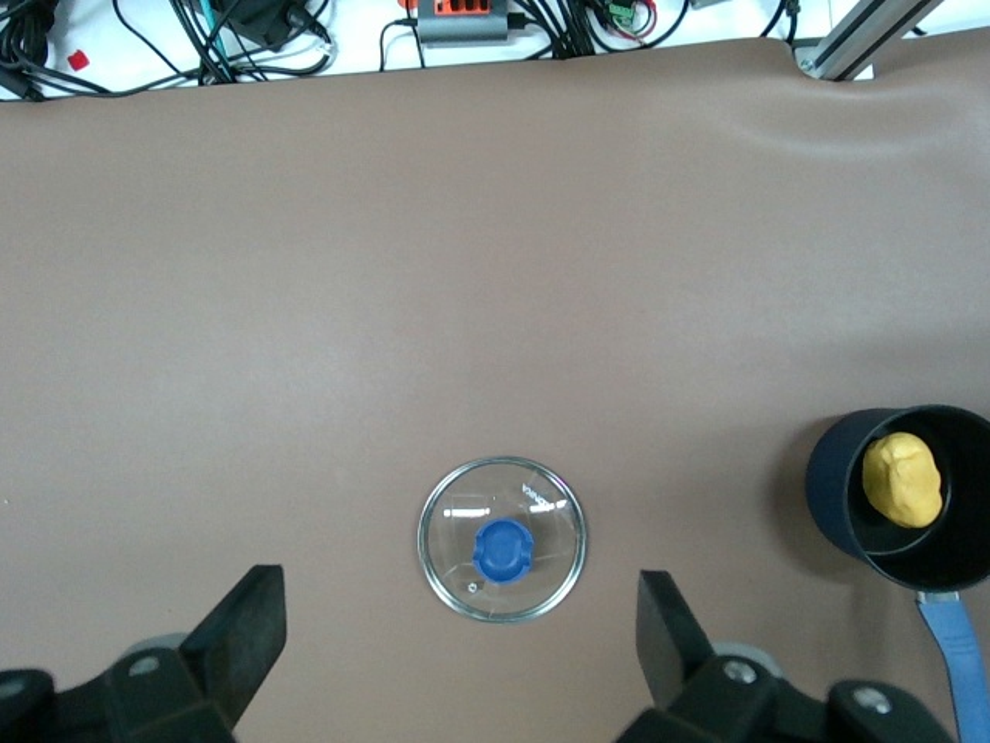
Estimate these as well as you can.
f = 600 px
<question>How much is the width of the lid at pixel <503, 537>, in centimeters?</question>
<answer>17.3 cm</answer>
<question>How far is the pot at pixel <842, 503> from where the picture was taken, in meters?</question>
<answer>0.550 m</answer>
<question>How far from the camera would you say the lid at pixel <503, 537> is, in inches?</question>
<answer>22.6 in</answer>
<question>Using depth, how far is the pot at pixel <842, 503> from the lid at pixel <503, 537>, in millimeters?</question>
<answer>316 mm</answer>
